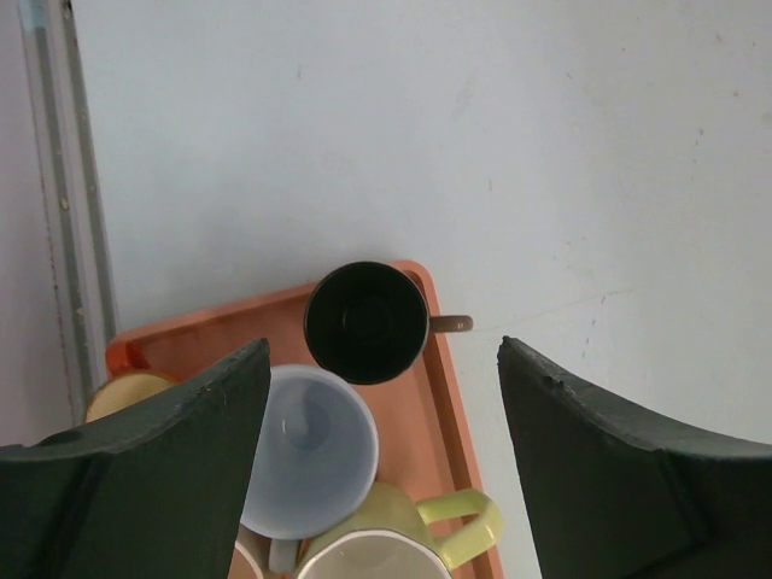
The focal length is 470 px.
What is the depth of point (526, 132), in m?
0.377
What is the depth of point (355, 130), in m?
0.368
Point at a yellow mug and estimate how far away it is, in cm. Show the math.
Pixel: (384, 542)
Edges: (328, 530), (501, 530)
Size in the image = 501 - 328 = 173 px
Physical size ≈ 8.7 cm
Depth = focal length * physical size / size in the image = 470 * 8.7 / 173 = 23.6 cm
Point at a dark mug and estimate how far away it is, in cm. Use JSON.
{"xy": [368, 322], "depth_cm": 33.3}
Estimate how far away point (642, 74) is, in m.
0.387
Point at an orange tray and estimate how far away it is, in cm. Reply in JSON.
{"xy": [427, 452], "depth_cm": 33.5}
